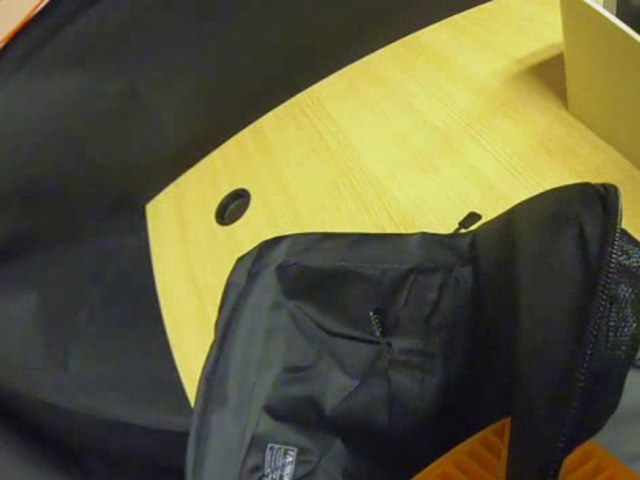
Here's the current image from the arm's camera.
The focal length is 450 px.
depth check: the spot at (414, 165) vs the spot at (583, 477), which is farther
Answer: The spot at (414, 165).
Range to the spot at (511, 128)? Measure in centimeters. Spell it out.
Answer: Forty-three centimetres.
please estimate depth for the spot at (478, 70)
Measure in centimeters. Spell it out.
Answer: Fifty-one centimetres.
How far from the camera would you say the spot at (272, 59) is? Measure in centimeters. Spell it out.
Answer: Fifty-six centimetres.
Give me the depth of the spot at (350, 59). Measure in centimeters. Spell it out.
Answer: Sixty-one centimetres.
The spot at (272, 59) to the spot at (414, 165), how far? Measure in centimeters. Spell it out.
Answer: Twenty-eight centimetres.
